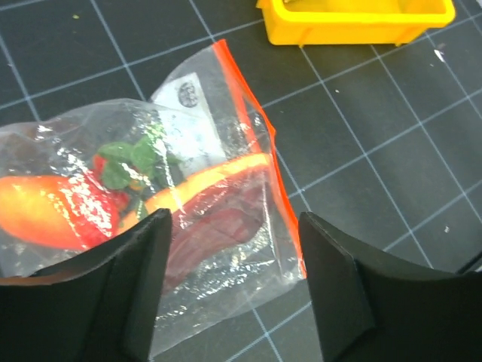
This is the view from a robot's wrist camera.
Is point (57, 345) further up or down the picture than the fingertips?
down
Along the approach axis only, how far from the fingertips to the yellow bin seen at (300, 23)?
26.0 centimetres
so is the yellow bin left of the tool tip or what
no
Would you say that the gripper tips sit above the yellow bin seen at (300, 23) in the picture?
no
